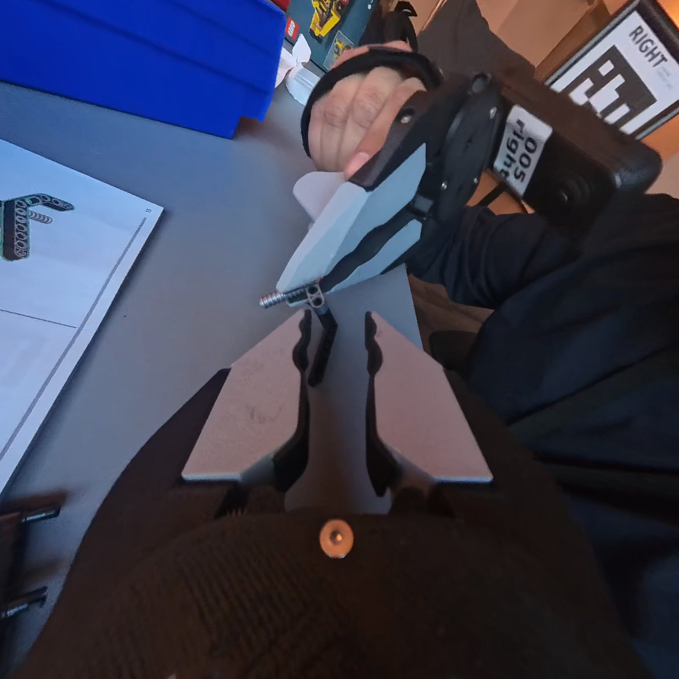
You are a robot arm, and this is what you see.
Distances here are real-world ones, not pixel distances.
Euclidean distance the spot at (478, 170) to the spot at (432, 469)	19.7 cm.
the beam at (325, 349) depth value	20.0 cm.
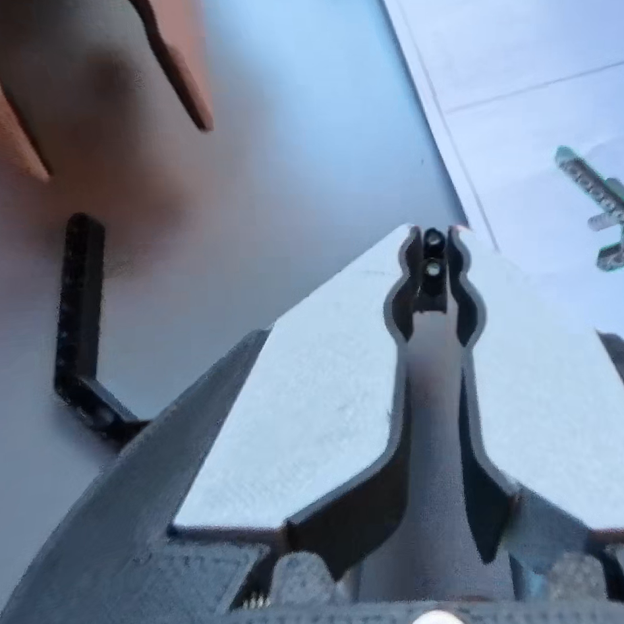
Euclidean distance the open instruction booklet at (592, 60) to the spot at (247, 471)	18.2 cm.
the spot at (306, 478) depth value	7.3 cm.
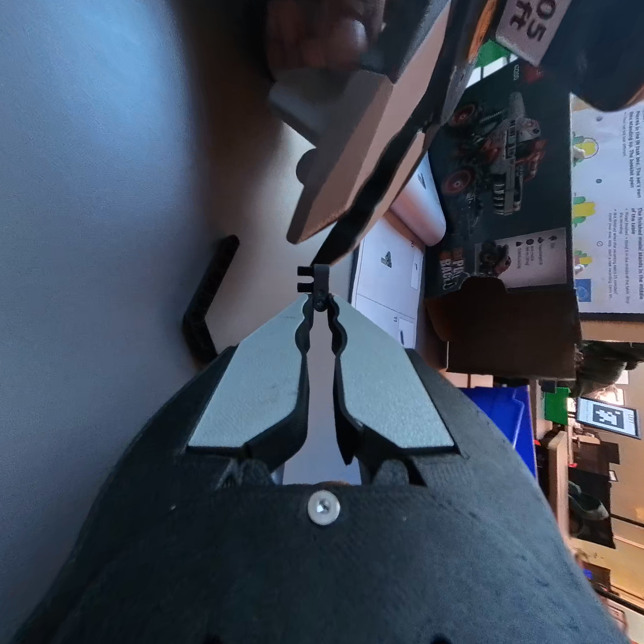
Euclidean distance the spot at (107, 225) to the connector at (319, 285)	9.7 cm.
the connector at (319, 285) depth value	13.5 cm.
